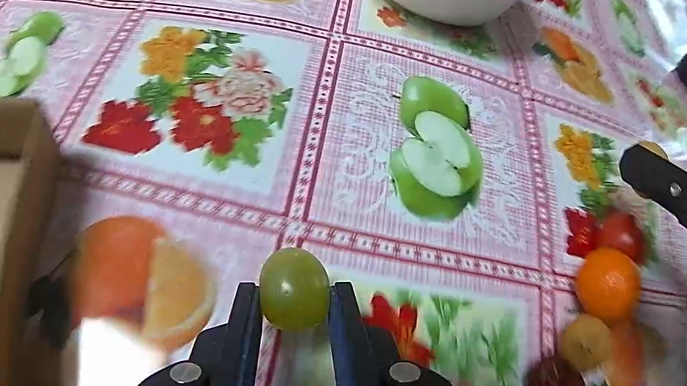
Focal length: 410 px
Operator: Between the green grape-like fruit near x=295, y=288 and the fruit-print tablecloth near x=194, y=101, which is nearer the lens?
Robot: the green grape-like fruit
Operator: would the green grape-like fruit near x=295, y=288 be more than 8.7 millimeters across
Robot: yes
Operator: Estimate the camera's range to the cardboard box near x=42, y=180. Give it in millimeters.
Robot: 144 millimeters
